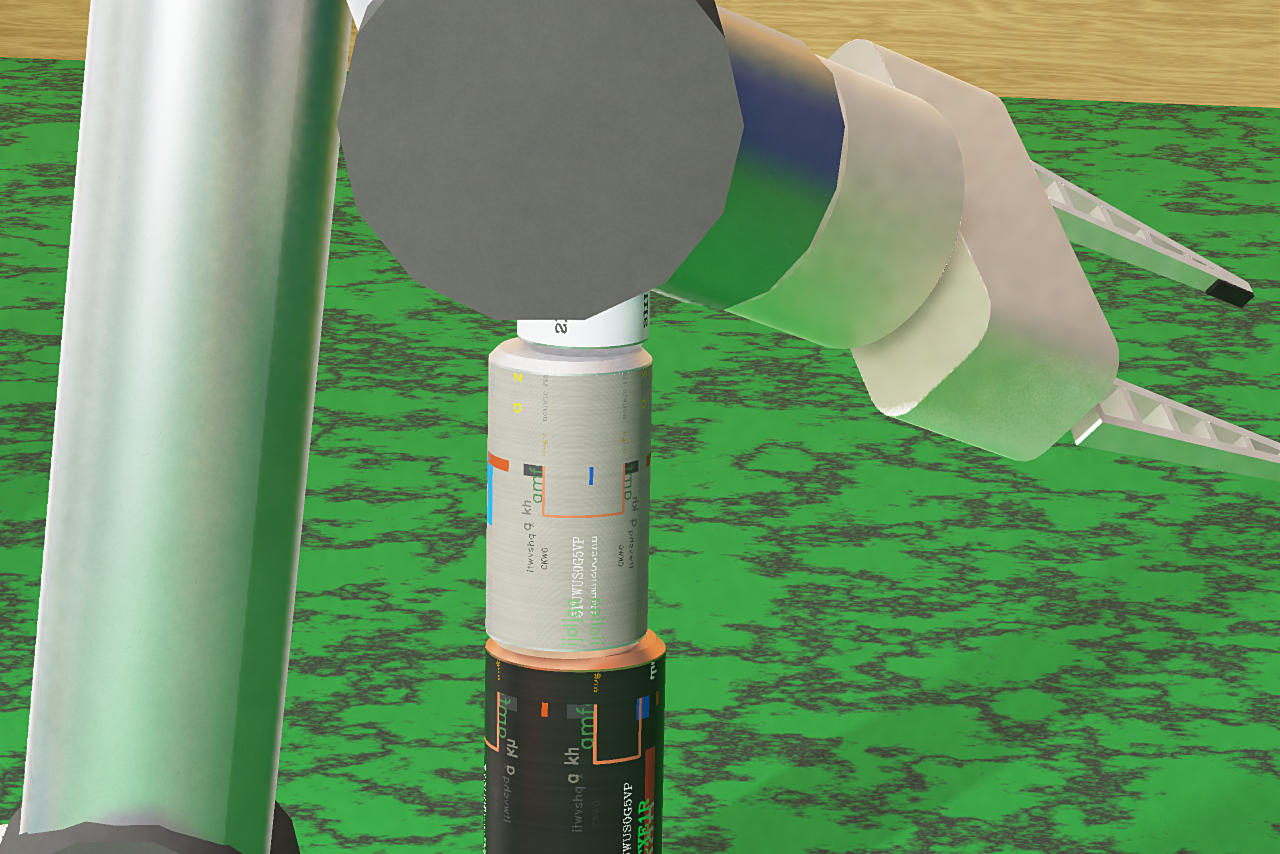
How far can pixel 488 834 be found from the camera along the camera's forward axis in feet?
5.884

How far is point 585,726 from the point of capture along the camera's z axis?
175.9 centimetres

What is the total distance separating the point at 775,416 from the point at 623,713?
1147mm

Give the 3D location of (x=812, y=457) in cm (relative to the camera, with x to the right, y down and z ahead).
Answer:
(11.0, 1.9, 278.1)

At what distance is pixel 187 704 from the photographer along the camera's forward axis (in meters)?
1.254

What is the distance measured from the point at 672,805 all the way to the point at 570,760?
0.967 ft

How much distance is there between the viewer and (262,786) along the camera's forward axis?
1280 millimetres

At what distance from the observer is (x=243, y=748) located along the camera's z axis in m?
1.269

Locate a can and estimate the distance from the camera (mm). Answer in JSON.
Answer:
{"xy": [568, 501], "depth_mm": 1736}

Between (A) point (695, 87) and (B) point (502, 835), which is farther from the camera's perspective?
(B) point (502, 835)

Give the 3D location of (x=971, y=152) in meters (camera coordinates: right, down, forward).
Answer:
(0.089, -0.074, 1.175)

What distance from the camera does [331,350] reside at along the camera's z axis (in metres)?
3.089

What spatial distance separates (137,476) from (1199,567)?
4.473 ft

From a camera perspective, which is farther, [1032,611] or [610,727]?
[1032,611]

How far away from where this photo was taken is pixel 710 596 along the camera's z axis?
2433 mm

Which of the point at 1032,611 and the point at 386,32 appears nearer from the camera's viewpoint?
the point at 386,32

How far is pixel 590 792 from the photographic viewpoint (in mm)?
1765

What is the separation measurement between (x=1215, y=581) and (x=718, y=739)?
0.443 metres
